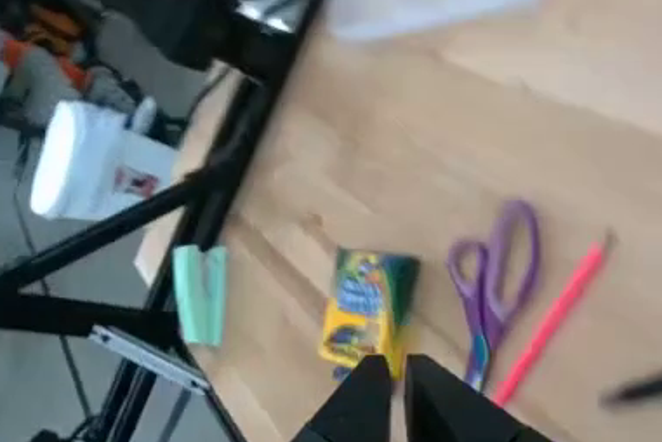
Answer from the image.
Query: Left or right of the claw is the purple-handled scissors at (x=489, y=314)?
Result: right
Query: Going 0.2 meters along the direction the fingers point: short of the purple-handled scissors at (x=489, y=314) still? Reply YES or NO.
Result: YES
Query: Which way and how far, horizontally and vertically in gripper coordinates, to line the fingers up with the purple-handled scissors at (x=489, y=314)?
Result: 0.095 meters right / 0.107 meters down
